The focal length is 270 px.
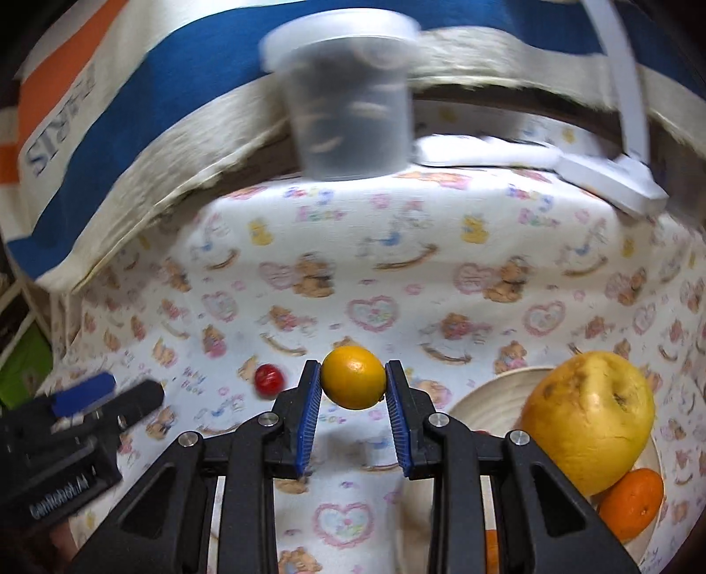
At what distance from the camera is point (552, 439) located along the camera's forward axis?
0.09m

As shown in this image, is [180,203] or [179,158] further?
[180,203]

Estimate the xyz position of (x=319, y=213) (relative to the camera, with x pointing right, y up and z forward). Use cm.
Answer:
(-2.0, 5.0, 15.3)

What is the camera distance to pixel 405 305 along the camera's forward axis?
0.18 meters

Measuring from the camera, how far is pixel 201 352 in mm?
238

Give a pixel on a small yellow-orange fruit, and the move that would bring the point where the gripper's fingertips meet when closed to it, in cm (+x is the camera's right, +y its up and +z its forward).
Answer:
[353,383], offset (-0.1, 0.2, -2.4)

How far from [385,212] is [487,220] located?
60mm

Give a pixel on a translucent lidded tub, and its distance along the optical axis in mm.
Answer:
[349, 97], 124 mm

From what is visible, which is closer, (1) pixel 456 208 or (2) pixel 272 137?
(1) pixel 456 208

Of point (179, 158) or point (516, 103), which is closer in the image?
point (179, 158)

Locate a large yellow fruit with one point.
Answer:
(587, 415)

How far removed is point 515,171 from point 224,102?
0.20 meters

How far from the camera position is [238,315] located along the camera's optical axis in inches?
8.63

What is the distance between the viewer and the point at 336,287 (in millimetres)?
185

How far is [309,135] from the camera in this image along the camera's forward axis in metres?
0.15

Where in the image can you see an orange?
(632, 499)

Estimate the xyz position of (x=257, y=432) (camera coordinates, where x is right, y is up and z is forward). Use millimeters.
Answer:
(-28, -39, 69)

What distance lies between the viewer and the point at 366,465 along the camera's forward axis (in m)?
0.15

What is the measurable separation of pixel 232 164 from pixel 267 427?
160 mm

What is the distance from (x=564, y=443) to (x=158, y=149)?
279 millimetres

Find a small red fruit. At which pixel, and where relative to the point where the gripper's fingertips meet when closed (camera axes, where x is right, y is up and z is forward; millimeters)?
[268, 378], offset (-66, -25, 66)

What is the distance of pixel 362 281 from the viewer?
179 millimetres

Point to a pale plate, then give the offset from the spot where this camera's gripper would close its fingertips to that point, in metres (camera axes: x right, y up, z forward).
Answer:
(494, 393), offset (0.096, -0.029, 0.030)
